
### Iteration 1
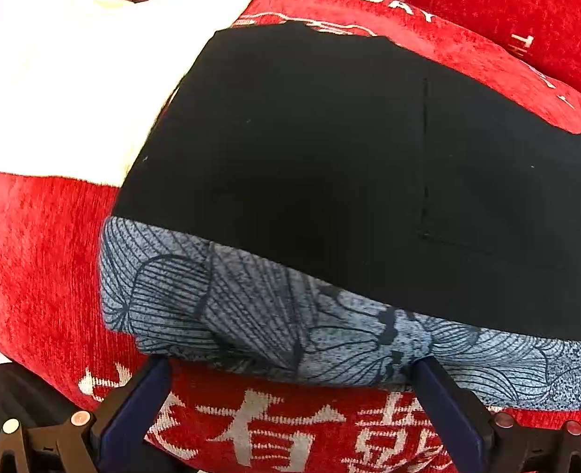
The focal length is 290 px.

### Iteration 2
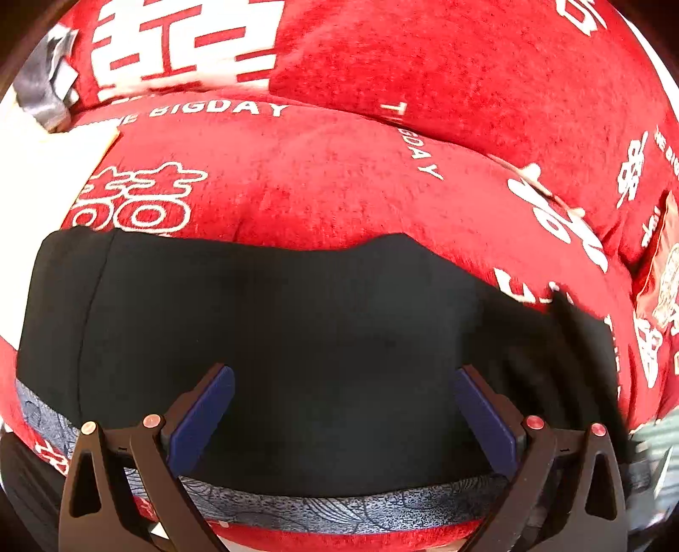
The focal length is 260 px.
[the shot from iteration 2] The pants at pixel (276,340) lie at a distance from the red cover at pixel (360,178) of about 0.188 metres.
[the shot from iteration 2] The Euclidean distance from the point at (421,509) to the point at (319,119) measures 0.426 metres.
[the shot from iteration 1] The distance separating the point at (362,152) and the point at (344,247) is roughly 0.041 metres.
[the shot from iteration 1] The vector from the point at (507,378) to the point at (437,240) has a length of 0.076 metres.
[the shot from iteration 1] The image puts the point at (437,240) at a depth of 0.101 metres.
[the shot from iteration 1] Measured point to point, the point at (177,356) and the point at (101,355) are 0.039 metres apart.
